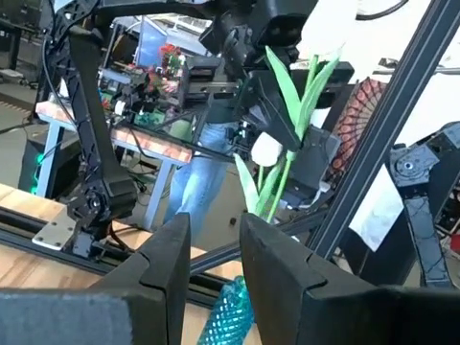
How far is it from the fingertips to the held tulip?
approx. 23.6 centimetres

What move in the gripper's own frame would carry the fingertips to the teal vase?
4.2 centimetres to the right; 23.8 centimetres down; 21.5 centimetres forward

